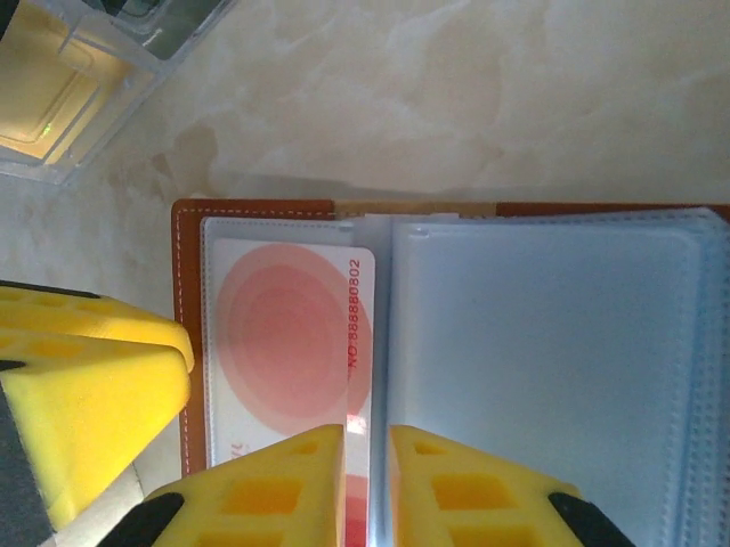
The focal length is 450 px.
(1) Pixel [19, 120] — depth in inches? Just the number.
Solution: 7.4
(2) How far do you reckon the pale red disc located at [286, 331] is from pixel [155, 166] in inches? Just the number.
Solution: 3.9
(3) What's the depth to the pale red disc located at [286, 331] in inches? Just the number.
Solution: 4.8
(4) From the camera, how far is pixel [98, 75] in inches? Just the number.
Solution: 6.8
